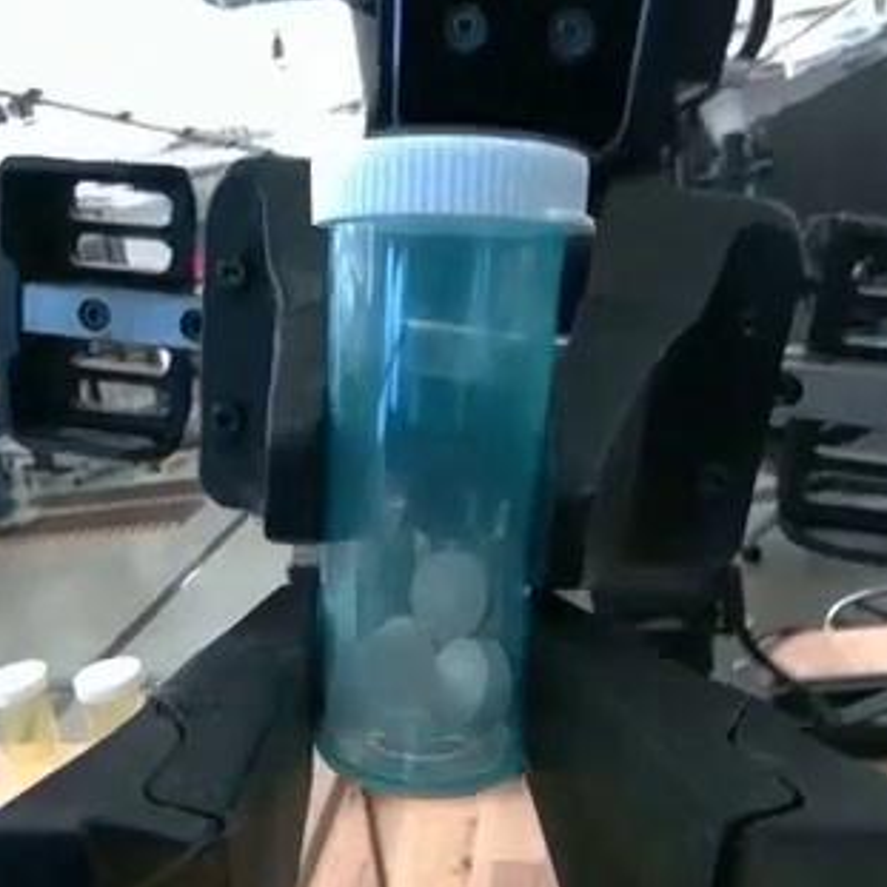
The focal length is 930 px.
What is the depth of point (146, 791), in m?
0.060
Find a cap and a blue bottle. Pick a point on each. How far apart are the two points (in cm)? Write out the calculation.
Cap: at (406, 175), depth ≈ 8.4 cm
Blue bottle: at (449, 209), depth ≈ 8.4 cm
Difference across the image ≈ 0.5 cm
Depth difference = 8.4 − 8.4 = 0.0 cm
Total distance = √(difference across the image² + depth difference²) = √(0.5² + 0.0²) = 0.5 cm
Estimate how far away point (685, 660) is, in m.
0.576
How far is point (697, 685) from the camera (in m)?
0.079
